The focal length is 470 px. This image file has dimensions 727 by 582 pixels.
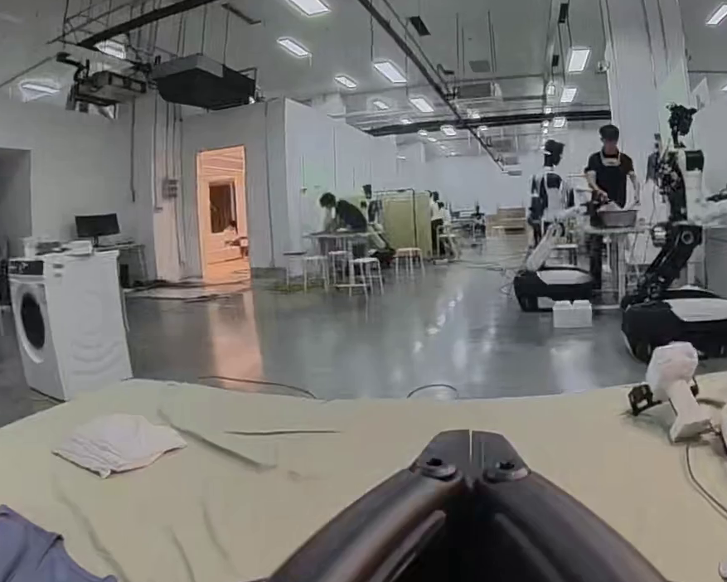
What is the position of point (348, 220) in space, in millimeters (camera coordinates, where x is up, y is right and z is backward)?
(1079, -243, -7234)

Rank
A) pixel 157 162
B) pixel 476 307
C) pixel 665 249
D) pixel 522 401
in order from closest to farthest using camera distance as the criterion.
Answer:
pixel 522 401
pixel 665 249
pixel 476 307
pixel 157 162

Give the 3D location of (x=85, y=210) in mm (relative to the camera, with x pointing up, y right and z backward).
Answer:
(1159, -4705, -7076)

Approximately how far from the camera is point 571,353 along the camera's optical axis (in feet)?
9.224

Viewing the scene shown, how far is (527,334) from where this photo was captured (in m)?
3.376

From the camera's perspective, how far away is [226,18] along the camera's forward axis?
767.1 centimetres

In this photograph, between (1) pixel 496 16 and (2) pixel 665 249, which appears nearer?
(2) pixel 665 249

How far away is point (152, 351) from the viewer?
152.09 inches

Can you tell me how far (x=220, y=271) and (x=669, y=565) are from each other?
843.6 centimetres

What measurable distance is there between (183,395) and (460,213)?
7.106 metres

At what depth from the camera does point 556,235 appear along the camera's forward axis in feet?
12.842

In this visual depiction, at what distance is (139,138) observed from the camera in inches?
299.18

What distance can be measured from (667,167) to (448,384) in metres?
1.809

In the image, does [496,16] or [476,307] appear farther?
[496,16]

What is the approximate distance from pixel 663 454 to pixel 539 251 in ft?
11.517

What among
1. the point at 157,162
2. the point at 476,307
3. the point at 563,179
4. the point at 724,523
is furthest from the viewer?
the point at 157,162

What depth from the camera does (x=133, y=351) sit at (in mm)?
3796

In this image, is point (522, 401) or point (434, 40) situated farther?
point (434, 40)

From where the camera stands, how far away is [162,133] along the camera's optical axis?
769.5 cm

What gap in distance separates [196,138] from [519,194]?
582.6cm

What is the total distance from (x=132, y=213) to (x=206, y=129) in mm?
1970

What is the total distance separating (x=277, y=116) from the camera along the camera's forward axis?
7523 millimetres

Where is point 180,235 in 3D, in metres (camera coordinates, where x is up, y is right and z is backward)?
(0.920, -3.364, -8.256)
